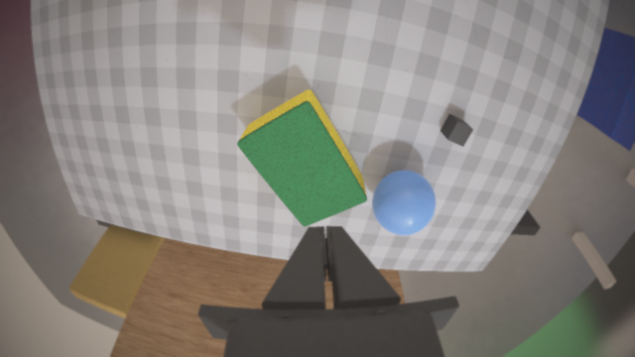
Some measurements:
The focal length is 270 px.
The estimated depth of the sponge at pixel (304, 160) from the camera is 23.5 centimeters.
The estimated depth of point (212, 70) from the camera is 22.9 centimeters.
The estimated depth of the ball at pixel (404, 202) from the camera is 23.7 centimeters.
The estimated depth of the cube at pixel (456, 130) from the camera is 23.5 centimeters.
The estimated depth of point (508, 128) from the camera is 25.1 centimeters.
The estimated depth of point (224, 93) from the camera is 24.2 centimeters.
